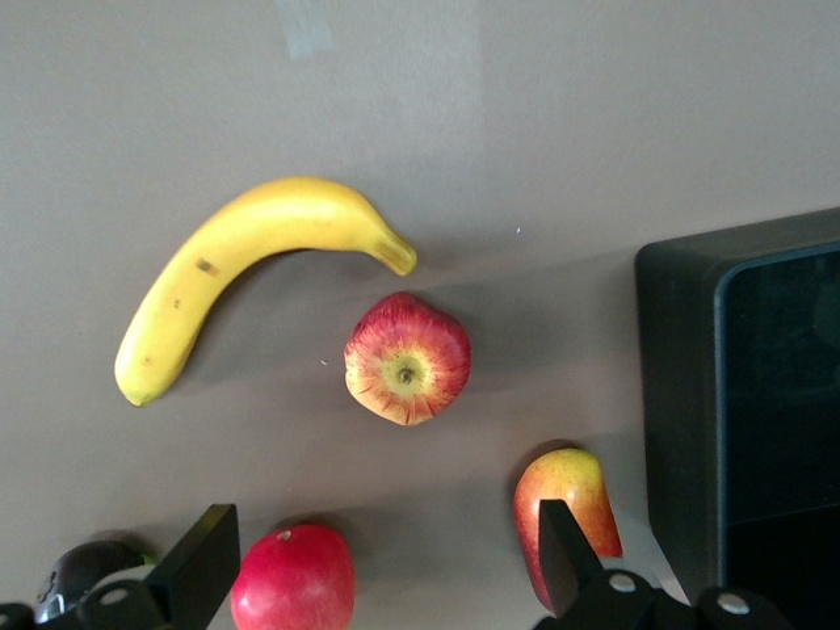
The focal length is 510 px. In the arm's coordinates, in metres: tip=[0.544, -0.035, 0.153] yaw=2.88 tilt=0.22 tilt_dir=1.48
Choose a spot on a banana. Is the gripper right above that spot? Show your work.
Banana: at (295, 213)
Spot straight below the gripper: (396, 383)
Offset right in the image ≈ -0.048 m
Offset up in the image ≈ 0.084 m
Image right, in the arm's axes = (cos(yaw), sin(yaw)) = (cos(2.88), sin(2.88)) = (-0.966, 0.259)
Image up, in the arm's axes = (-sin(yaw), cos(yaw)) = (-0.259, -0.966)
Move = offset right × image right + offset up × image up = -0.048 × (-0.966, 0.259) + 0.084 × (-0.259, -0.966) = (0.025, -0.094) m
Goal = tip + move = (0.544, -0.035) + (0.025, -0.094) = (0.569, -0.129) m
Length of the move = √(0.025² + (-0.094)²) = 0.097 m
Lined up (within 0.02 m)? 0.097 ≥ 0.02, so no
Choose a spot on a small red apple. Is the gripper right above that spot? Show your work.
Small red apple: at (565, 473)
Spot straight below the gripper: (396, 383)
Offset right in the image ≈ 0.101 m
Offset up in the image ≈ -0.075 m
Image right, in the arm's axes = (cos(yaw), sin(yaw)) = (cos(2.88), sin(2.88)) = (-0.966, 0.259)
Image up, in the arm's axes = (-sin(yaw), cos(yaw)) = (-0.259, -0.966)
Move = offset right × image right + offset up × image up = 0.101 × (-0.966, 0.259) + (-0.075) × (-0.259, -0.966) = (-0.078, 0.099) m
Goal = tip + move = (0.544, -0.035) + (-0.078, 0.099) = (0.466, 0.064) m
Length of the move = √((-0.078)² + 0.099²) = 0.126 m
Lined up (within 0.02 m)? 0.126 ≥ 0.02, so no
